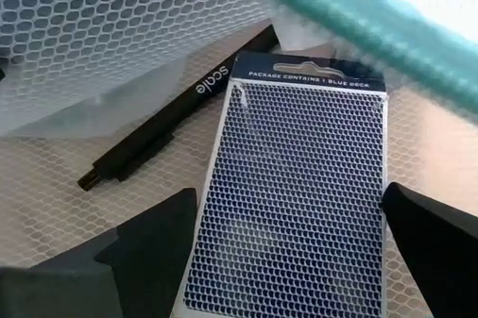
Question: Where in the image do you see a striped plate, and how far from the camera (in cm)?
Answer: I can't answer that: there isn't a striped plate in the photo.

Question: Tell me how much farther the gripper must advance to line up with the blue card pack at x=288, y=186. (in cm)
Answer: 0.7 centimeters

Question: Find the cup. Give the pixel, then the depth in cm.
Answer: I don't see any cup in this image.

